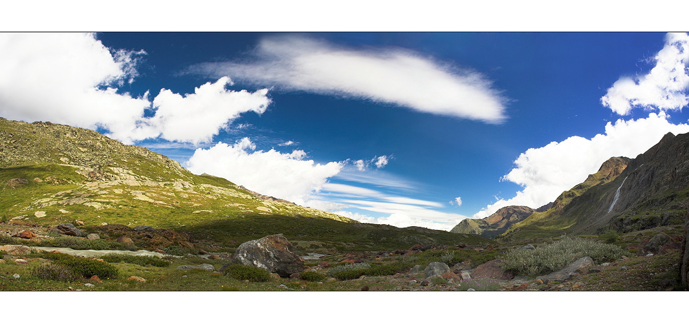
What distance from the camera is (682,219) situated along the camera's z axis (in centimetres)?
5072

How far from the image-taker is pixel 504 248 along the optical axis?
38.0m

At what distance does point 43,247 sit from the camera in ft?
89.4

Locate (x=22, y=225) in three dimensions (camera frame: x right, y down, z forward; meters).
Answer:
(-46.23, 9.16, 40.12)

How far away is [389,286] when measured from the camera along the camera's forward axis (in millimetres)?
17750

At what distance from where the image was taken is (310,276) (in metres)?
23.4

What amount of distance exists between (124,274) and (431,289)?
1920 cm

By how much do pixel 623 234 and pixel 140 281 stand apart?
192ft

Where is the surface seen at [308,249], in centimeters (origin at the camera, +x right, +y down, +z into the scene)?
(-830, 2059, 6506)

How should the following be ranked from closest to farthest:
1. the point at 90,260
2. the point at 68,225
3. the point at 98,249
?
the point at 90,260
the point at 98,249
the point at 68,225

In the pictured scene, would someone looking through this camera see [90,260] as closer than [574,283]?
No

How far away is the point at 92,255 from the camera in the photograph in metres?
25.7

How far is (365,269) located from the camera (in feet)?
80.6

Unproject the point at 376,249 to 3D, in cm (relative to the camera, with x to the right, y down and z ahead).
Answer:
(875, 2419, 7700)

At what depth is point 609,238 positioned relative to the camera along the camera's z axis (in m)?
33.9

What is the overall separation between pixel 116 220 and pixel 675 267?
102 m

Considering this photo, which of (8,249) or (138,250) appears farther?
(138,250)

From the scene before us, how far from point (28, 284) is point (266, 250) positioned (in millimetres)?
15400

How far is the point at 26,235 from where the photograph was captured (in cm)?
2894

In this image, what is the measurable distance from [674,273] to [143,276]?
28258 millimetres

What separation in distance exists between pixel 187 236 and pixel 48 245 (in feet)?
62.4

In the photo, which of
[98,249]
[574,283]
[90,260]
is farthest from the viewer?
[98,249]

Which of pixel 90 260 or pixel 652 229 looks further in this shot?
pixel 652 229
